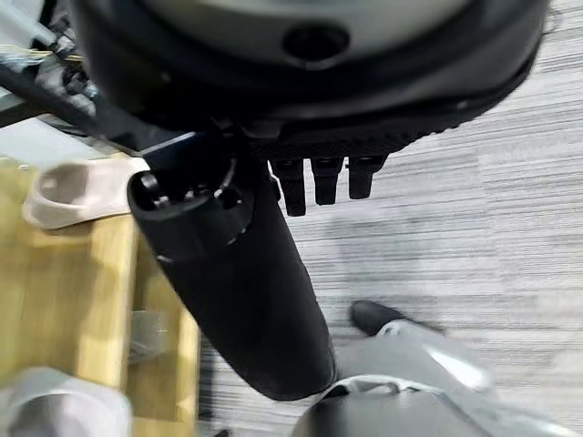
<question>At what distance from the camera does the surface at x=80, y=168 appear?</question>
<answer>42 cm</answer>
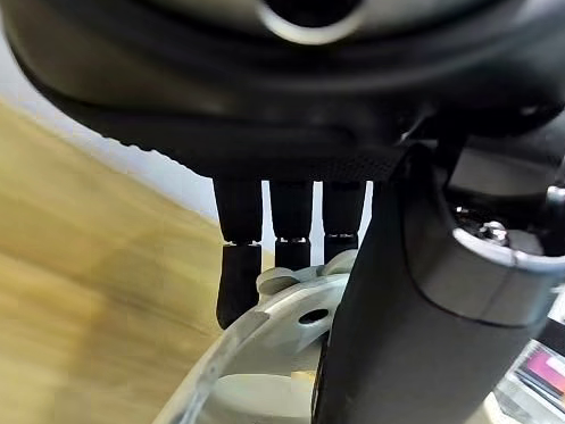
<question>At what distance from the camera does the surface at x=379, y=205 appear?</question>
<answer>6 cm</answer>
